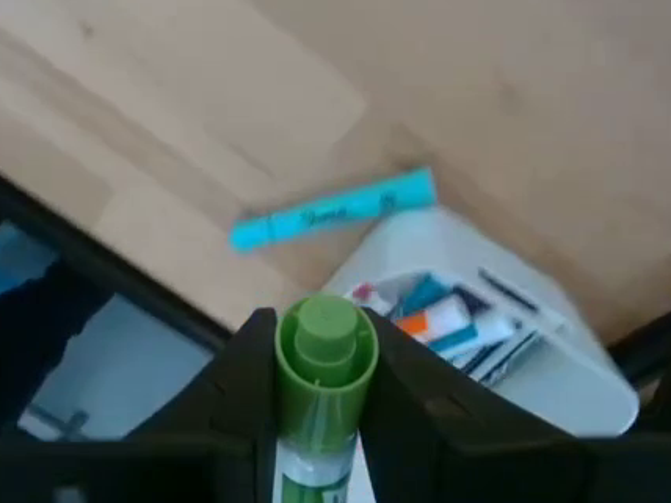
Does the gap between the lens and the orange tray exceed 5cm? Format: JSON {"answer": null}
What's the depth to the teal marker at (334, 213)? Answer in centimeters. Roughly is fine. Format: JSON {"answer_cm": 28}
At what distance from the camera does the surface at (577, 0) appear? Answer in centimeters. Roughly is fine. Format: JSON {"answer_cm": 23}
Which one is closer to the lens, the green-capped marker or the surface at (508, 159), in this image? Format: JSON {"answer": "green-capped marker"}
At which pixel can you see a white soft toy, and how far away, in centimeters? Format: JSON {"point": null, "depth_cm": null}
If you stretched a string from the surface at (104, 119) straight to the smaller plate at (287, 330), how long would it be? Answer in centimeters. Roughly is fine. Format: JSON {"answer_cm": null}
